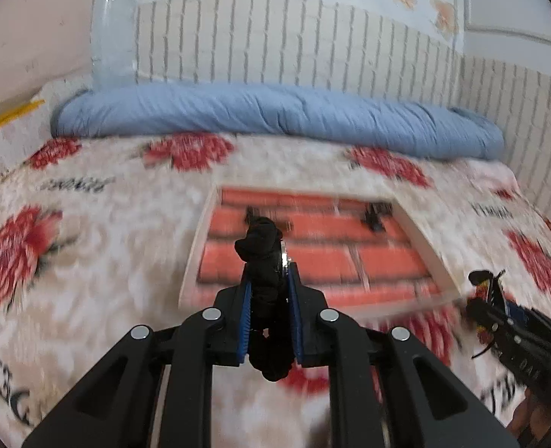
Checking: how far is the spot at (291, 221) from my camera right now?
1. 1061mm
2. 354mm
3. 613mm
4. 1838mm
2.

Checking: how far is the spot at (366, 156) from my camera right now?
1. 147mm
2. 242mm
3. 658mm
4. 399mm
3.

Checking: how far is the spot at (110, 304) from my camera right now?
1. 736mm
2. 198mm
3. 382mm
2.

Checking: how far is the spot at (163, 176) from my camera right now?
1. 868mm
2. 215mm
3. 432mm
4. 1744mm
3.

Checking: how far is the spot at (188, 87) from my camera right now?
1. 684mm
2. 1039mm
1.

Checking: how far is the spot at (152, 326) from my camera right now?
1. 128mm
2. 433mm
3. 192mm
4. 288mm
3.

